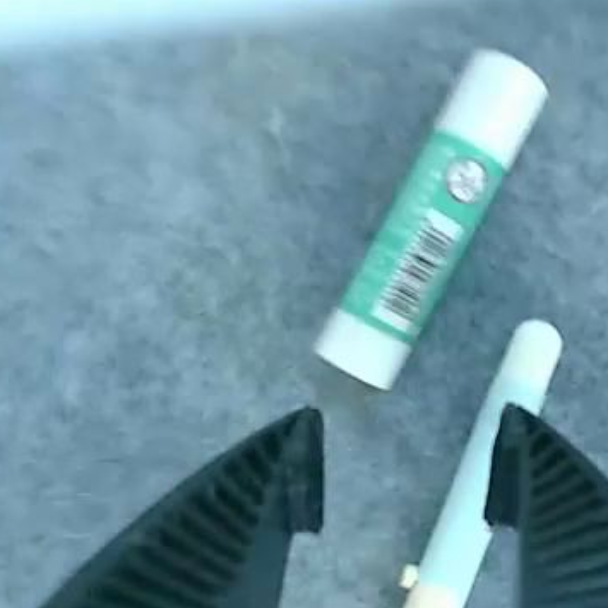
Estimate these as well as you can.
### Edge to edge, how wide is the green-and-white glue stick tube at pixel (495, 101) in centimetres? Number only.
2.0

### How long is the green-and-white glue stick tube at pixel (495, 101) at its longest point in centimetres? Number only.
8.3

